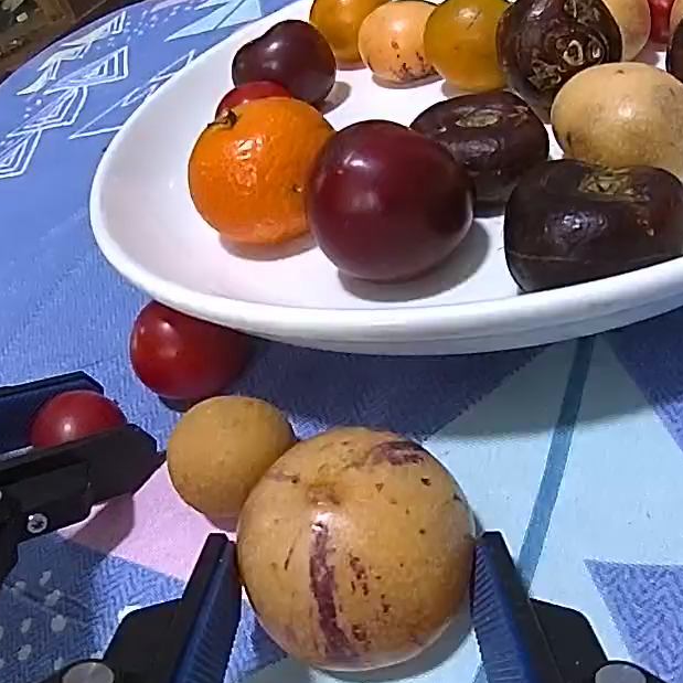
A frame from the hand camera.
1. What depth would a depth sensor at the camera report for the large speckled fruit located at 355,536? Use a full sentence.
The large speckled fruit located at 355,536 is at a depth of 0.106 m.
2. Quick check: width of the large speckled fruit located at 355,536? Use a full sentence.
Width-wise, the large speckled fruit located at 355,536 comes in at 0.041 m.
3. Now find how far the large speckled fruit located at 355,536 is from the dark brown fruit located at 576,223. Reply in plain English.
Straight-line distance, the dark brown fruit located at 576,223 to the large speckled fruit located at 355,536: 0.075 m.
